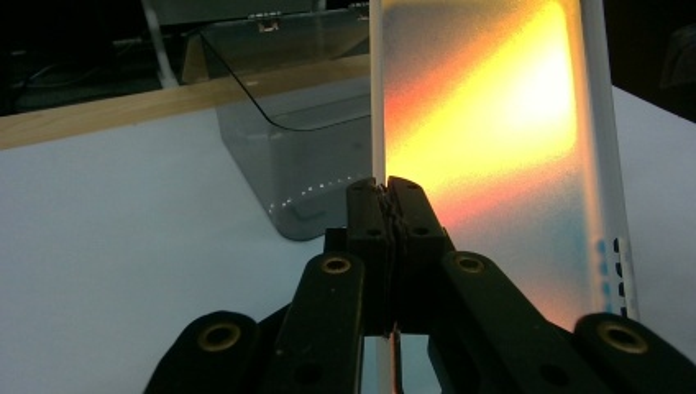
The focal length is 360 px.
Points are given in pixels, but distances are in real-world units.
distance from the spot at (38, 68) to the spot at (119, 86)? Answer: approximately 33 cm
distance from the spot at (296, 143) to the spot at (253, 189)? Answer: approximately 10 cm
distance from the spot at (261, 86) to the spot at (235, 82)? Answer: approximately 13 cm
